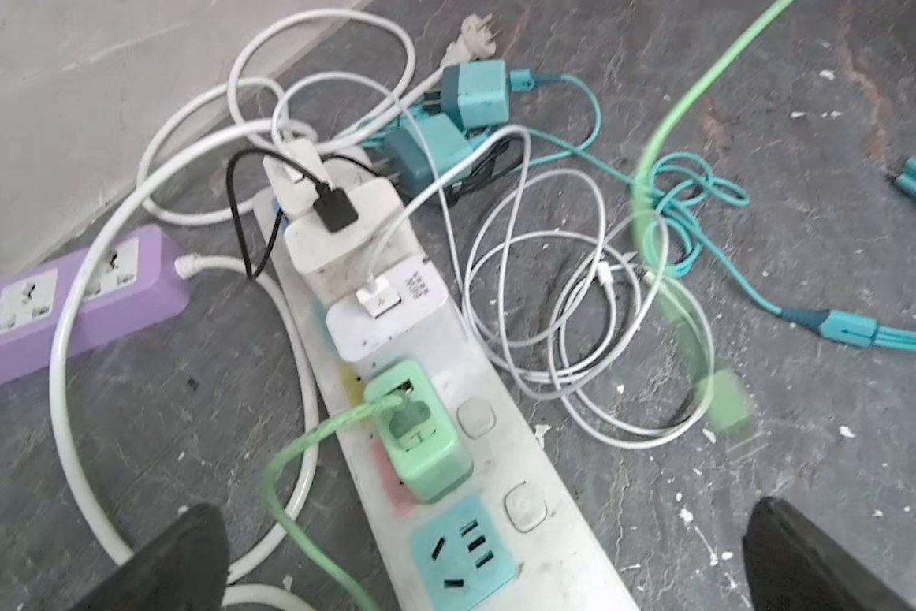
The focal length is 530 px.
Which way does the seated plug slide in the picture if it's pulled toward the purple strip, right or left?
left
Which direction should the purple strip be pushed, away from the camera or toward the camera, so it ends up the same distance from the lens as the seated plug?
toward the camera
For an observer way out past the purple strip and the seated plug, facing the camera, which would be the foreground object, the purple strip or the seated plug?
the purple strip
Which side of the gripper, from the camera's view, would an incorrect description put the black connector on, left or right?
right
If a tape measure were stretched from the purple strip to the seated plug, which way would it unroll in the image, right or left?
right
